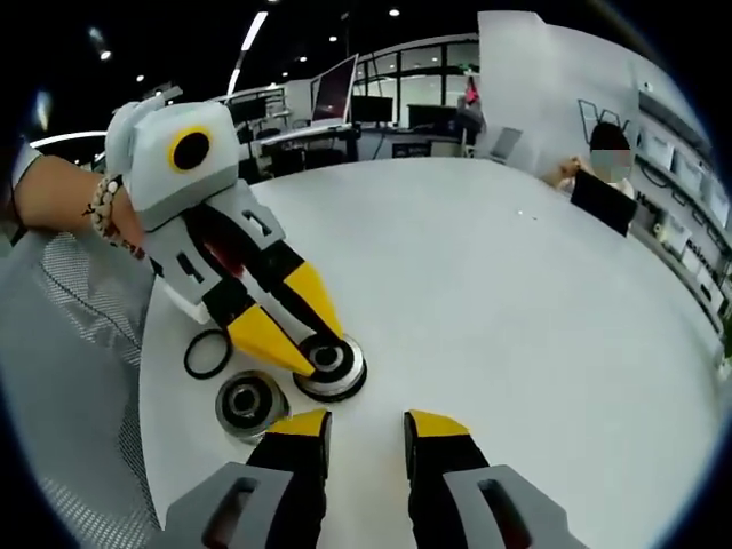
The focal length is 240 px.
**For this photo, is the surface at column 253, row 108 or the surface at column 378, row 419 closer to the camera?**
surface at column 378, row 419

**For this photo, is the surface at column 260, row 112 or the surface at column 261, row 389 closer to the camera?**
surface at column 261, row 389

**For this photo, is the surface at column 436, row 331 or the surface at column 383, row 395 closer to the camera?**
surface at column 383, row 395

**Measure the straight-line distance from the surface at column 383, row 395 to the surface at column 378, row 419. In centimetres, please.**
1.6

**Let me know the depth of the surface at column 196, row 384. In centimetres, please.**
12.8

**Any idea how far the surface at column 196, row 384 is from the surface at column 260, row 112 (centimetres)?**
345.3

